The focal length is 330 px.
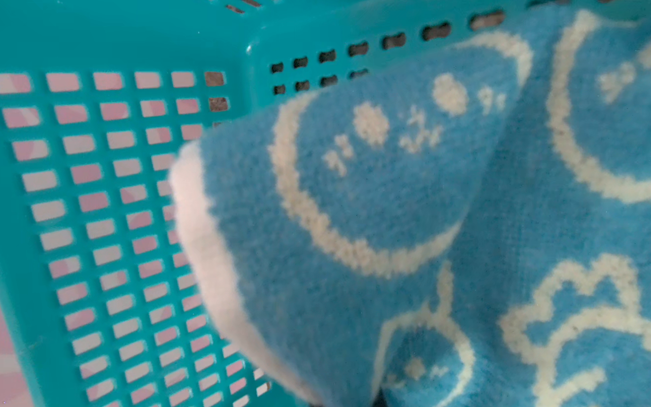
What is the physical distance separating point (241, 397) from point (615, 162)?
0.195m

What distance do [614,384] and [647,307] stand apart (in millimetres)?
21

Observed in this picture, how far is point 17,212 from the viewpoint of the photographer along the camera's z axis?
125mm

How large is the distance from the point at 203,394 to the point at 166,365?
0.026 m

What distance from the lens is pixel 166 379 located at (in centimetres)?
16.9

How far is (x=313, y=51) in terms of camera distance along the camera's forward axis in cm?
13.5

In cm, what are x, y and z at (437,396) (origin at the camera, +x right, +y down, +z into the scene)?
(3.4, 5.5, 10.0)

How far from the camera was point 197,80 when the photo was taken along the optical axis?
0.151m

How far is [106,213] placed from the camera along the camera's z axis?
0.140 meters

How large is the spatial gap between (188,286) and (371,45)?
0.429 ft

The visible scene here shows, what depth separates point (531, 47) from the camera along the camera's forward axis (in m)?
0.065

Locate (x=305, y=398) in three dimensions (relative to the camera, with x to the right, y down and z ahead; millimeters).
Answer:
(-4, 35, 65)

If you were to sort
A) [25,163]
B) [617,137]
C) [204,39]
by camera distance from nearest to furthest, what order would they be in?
1. [617,137]
2. [25,163]
3. [204,39]

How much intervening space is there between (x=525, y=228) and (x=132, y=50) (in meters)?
0.150

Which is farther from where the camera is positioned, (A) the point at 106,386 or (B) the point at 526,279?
(A) the point at 106,386

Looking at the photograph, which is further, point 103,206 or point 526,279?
point 103,206

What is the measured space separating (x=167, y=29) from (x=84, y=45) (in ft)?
0.095

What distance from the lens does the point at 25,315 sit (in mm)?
131

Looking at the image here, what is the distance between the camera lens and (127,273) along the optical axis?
148 millimetres

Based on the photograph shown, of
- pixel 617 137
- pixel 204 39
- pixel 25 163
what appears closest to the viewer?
pixel 617 137

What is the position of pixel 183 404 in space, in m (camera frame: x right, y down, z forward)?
(-0.069, 0.092, 0.170)

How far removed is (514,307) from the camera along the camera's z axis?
0.281 ft

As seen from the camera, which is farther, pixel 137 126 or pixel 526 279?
pixel 137 126
